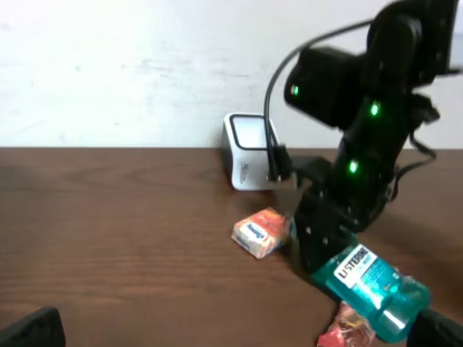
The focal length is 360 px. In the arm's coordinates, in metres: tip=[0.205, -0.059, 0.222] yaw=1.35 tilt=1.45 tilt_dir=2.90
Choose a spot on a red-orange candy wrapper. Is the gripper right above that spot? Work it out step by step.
Red-orange candy wrapper: pixel (346, 340)
Where the gripper would land: below the picture
Offset right in the picture ≈ 0.148 m
Offset up in the picture ≈ 0.166 m
Picture right, in the arm's axes = (cos(yaw), sin(yaw)) = (cos(1.35), sin(1.35)) = (0.219, 0.976)
Picture up, in the arm's axes = (-sin(yaw), cos(yaw)) = (-0.976, 0.219)
Move = offset right × picture right + offset up × picture up = 0.148 × (0.219, 0.976) + 0.166 × (-0.976, 0.219) = (-0.130, 0.181) m
New position = tip + move = (0.205, -0.059) + (-0.130, 0.181) = (0.075, 0.122) m
Length of the move = √((-0.130)² + 0.181²) = 0.223 m
Lined up (within 0.02 m)? 0.223 ≥ 0.02, so no
